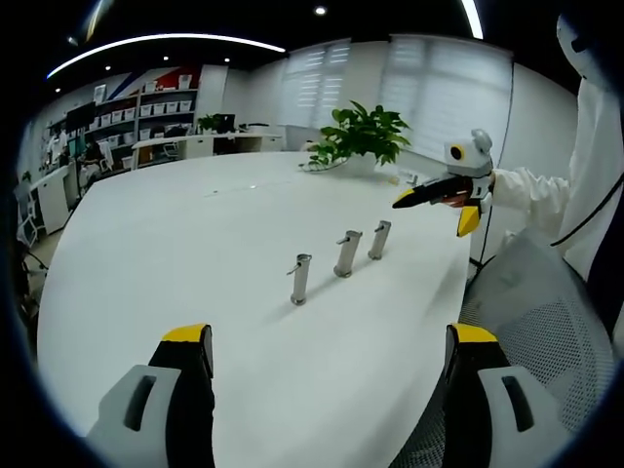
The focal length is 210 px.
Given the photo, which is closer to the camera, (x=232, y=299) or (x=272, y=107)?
(x=232, y=299)

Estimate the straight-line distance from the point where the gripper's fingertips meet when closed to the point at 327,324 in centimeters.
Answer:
10.4

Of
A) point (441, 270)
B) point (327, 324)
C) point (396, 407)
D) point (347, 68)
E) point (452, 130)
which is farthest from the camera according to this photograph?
point (347, 68)

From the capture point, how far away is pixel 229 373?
0.456 ft

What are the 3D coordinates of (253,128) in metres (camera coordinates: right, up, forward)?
(-1.379, 2.151, 3.455)

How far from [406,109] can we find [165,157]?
4617mm

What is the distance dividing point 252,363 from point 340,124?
1022 mm

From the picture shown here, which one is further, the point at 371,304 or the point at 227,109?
the point at 227,109

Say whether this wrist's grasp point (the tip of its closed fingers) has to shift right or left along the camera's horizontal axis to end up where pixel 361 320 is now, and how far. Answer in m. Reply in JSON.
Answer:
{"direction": "right", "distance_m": 0.039}

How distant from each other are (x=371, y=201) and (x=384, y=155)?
1.428 feet

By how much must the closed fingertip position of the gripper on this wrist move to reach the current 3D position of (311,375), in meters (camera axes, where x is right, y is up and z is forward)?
(-0.015, -0.066, 0.040)

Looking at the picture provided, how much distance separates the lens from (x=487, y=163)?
0.233m

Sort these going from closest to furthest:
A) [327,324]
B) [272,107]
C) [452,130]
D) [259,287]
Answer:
1. [327,324]
2. [259,287]
3. [452,130]
4. [272,107]

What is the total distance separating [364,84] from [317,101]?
3.198 ft

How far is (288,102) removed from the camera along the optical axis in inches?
138.45

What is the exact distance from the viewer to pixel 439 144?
200.1 cm

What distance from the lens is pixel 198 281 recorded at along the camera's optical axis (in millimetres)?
225

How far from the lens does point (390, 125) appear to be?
2.689 feet

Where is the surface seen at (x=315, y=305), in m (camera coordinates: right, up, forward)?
(-0.011, -0.080, 0.235)

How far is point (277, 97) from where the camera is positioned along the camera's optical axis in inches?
145.59

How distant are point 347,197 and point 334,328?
1.533 feet

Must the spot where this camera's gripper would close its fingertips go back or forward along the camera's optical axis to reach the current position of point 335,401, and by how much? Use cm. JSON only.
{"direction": "forward", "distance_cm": 2.1}

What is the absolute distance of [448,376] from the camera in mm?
64

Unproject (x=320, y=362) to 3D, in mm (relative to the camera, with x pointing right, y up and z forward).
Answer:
(-4, -118, 170)

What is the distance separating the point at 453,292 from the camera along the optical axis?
0.961 feet

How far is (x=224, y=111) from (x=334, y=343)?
6.140m

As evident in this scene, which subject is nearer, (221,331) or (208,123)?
(221,331)
